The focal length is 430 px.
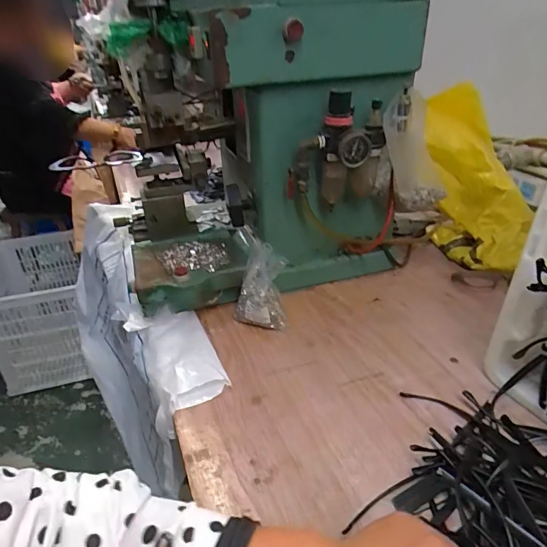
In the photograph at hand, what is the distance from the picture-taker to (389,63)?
0.824m

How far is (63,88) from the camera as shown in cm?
160.0

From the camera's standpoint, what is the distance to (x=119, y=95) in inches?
66.16

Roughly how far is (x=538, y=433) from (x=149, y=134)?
0.641 metres

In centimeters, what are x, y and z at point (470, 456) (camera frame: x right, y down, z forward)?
(18.6, 17.4, 41.2)

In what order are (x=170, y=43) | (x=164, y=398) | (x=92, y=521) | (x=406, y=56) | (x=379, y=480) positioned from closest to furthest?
(x=92, y=521) < (x=379, y=480) < (x=164, y=398) < (x=170, y=43) < (x=406, y=56)

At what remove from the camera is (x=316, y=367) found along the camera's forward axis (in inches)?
21.67

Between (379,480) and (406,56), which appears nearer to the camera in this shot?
(379,480)

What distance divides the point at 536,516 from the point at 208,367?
0.351 meters

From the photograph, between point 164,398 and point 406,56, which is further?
point 406,56

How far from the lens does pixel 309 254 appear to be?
0.695 meters

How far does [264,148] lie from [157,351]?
0.316 metres

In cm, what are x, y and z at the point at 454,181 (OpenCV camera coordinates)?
(31.3, -15.9, 75.7)

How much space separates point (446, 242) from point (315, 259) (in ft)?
0.861

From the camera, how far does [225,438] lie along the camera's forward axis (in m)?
0.460

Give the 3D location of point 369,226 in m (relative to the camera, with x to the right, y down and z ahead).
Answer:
(0.155, -0.076, 0.706)

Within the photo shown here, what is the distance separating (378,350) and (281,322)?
13.6 centimetres

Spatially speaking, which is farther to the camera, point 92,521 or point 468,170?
point 468,170

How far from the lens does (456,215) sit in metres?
0.766

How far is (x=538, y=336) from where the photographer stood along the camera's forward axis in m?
0.470

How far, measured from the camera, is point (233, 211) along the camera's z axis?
69.4 cm

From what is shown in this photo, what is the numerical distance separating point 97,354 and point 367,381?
743mm

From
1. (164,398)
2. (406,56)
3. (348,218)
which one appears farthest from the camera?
(406,56)
